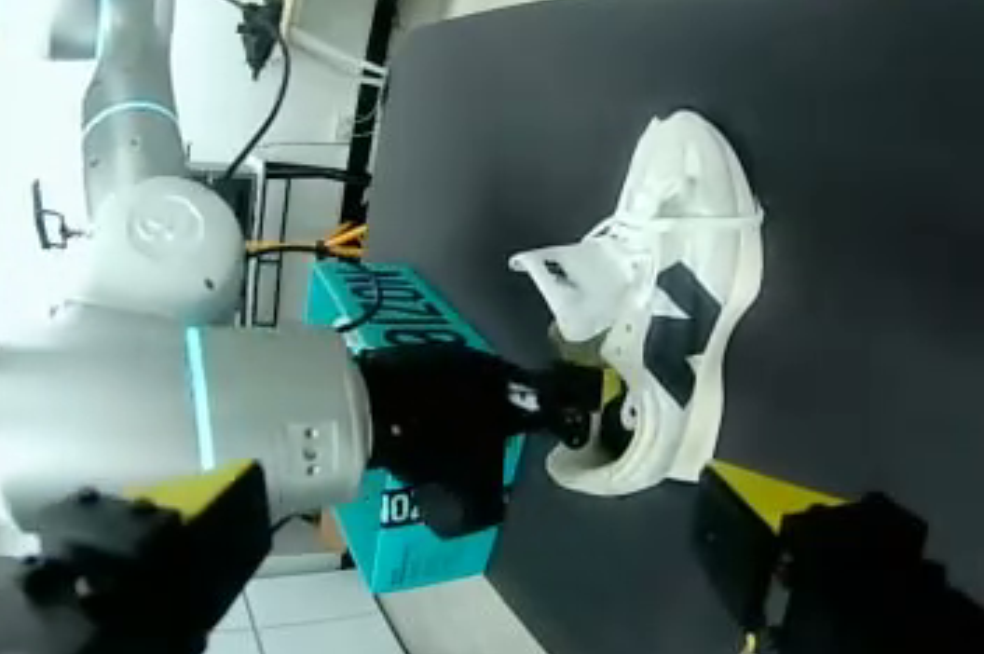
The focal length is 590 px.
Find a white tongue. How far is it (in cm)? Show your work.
Location: (580, 278)
Edges: (557, 246), (612, 320)
Apparent size = sqrt((612 - 557)^2 + (320 - 246)^2) = 92 px
Actual size: about 5.8 cm
Depth = focal length * actual size / apparent size = 590 * 5.8 / 92 = 37.2 cm
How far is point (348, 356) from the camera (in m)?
0.27
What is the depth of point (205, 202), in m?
0.31
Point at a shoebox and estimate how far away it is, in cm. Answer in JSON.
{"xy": [398, 557], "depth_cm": 60.9}
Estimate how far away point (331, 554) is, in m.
3.29
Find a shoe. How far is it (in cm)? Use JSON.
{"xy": [661, 280], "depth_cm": 37.2}
